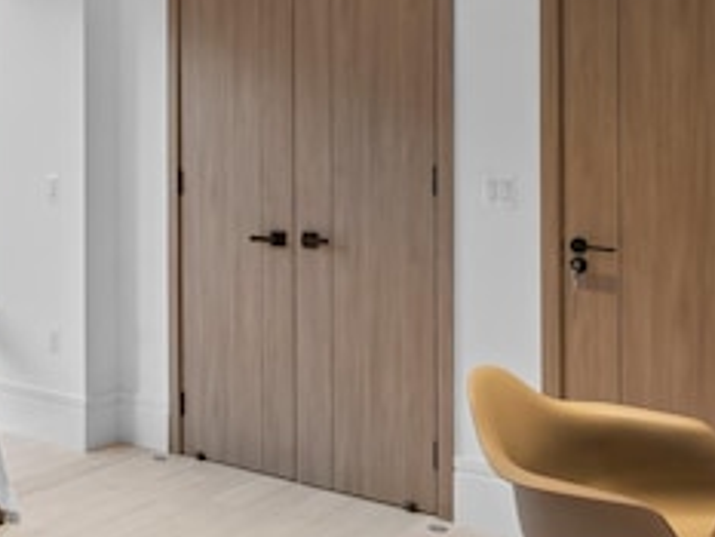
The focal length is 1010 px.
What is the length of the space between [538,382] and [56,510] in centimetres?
172

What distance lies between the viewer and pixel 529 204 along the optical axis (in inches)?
134

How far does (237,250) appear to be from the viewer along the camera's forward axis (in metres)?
4.03

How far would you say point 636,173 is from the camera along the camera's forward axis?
3.20m

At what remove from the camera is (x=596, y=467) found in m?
2.59

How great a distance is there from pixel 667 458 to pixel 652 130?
1062mm

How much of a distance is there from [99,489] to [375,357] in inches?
45.9

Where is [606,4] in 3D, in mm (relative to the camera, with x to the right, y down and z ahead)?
(746, -816, 3210)

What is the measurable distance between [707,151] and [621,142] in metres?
0.24

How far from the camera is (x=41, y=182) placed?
4.36 meters

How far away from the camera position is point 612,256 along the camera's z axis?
3.26 metres

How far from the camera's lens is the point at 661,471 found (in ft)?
8.47

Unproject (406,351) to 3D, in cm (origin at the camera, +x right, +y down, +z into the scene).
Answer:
(16, 29, 367)

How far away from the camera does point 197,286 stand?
4156 mm

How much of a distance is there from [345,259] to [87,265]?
119 cm

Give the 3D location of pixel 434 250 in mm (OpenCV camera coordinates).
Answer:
(250, -70, 3585)

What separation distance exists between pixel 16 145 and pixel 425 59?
6.57ft

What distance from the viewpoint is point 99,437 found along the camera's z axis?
435 cm
